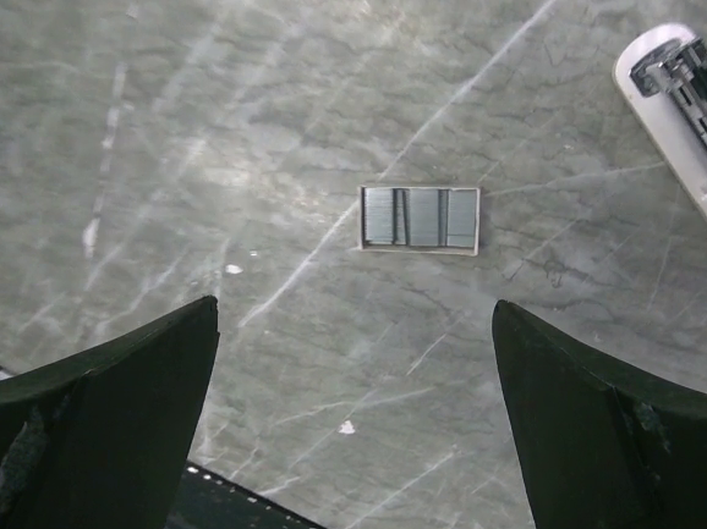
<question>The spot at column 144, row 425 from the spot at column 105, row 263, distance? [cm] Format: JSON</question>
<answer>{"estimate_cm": 19.9}</answer>
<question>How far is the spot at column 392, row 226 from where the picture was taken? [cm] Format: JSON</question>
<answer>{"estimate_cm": 21.9}</answer>
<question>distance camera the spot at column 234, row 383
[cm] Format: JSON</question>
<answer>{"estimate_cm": 27.8}</answer>
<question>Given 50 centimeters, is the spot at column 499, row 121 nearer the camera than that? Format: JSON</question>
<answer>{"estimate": true}</answer>
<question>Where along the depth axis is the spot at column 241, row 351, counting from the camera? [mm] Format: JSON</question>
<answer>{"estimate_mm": 270}</answer>
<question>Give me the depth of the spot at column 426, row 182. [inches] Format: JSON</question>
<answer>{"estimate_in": 8.6}</answer>
